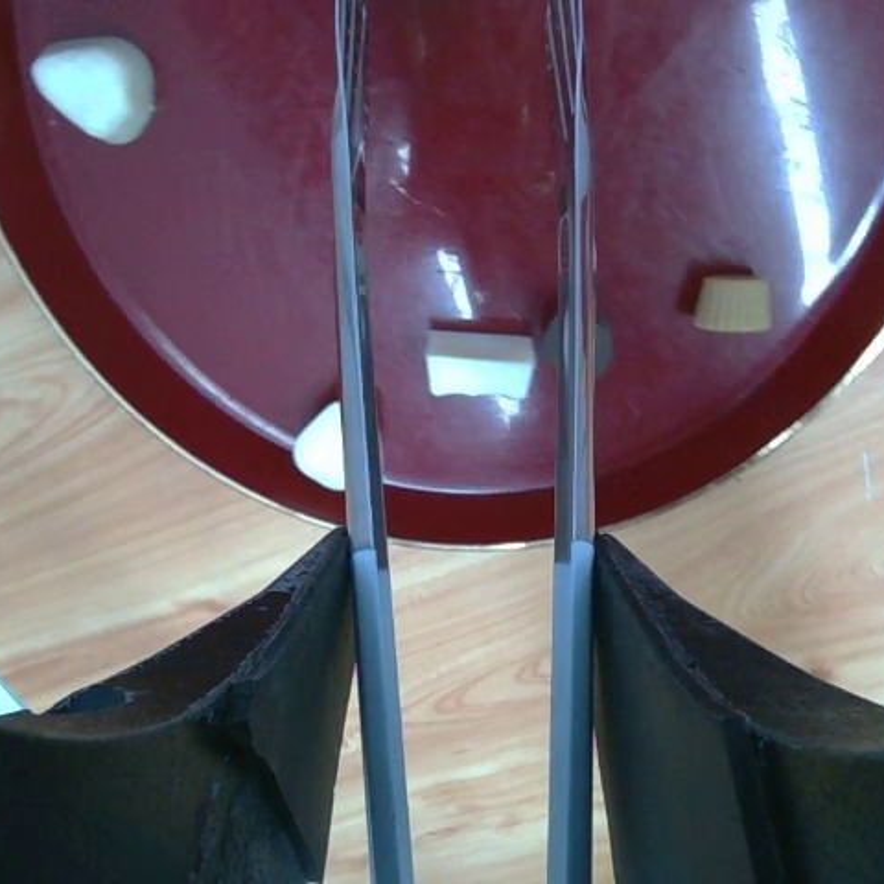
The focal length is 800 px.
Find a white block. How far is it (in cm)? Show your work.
Pixel: (94, 83)
Endpoints: (67, 117), (136, 48)
Apparent span = √((136 − 67)² + (117 − 48)²) = 98 px
Actual span ≈ 2.9 cm
Depth = focal length × actual span ÷ apparent span = 800 × 2.9 ÷ 98 = 23.7 cm
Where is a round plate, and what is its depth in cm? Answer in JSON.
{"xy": [794, 111], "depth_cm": 25.0}
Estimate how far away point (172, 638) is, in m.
0.354
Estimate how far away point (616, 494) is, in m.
0.300
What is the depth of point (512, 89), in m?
0.247
